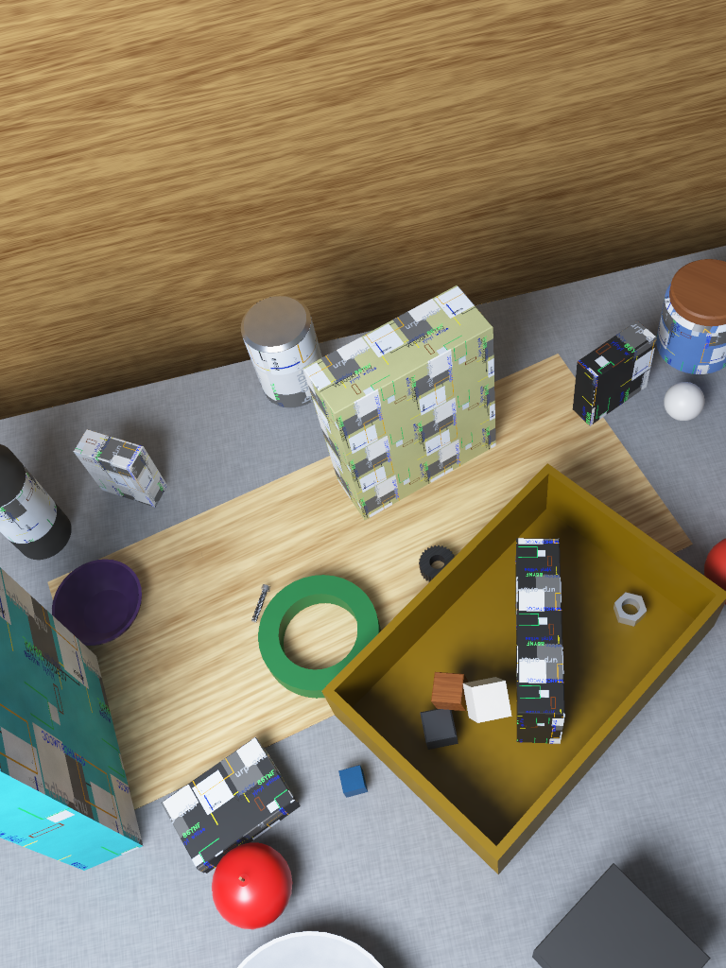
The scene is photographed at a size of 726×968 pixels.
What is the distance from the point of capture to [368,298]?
1412 millimetres

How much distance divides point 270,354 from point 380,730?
387mm

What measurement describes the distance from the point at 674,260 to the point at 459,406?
0.37 metres

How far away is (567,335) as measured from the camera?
109.2 cm

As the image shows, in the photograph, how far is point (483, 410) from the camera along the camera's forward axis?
37.91 inches

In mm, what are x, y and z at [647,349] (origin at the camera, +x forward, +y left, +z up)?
(976, -282, 134)

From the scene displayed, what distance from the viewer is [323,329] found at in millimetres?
1452

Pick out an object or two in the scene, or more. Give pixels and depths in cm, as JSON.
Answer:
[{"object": "box", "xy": [613, 372], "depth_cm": 96.8}, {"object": "can", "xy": [281, 348], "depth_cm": 99.8}]

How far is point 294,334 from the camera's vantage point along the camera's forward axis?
1002 mm

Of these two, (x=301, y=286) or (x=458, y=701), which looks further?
(x=301, y=286)

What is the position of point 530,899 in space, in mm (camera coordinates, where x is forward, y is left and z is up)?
(817, -139, -345)

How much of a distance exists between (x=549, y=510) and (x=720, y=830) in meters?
0.33

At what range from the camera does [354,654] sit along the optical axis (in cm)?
91.5

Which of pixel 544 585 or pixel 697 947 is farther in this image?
pixel 544 585

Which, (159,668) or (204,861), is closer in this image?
(204,861)

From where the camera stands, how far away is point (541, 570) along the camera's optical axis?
2.805 feet

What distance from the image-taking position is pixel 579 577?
94.6 cm

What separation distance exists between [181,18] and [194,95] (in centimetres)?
9.1
